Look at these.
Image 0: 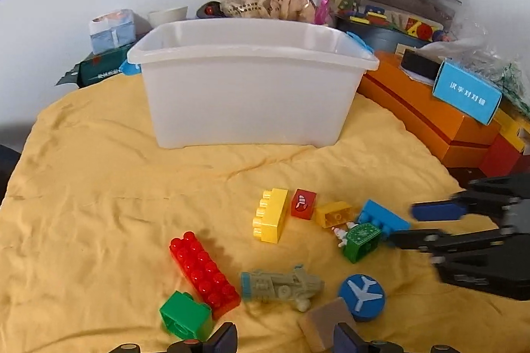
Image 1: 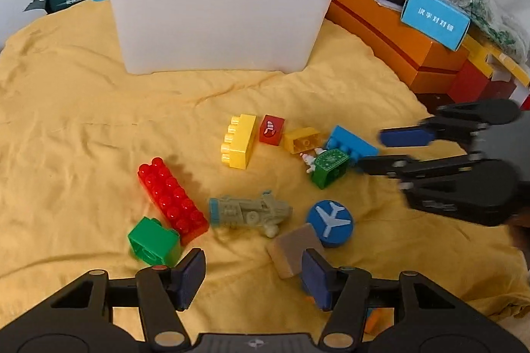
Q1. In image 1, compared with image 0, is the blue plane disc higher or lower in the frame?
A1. Higher.

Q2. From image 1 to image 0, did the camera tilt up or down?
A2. Up.

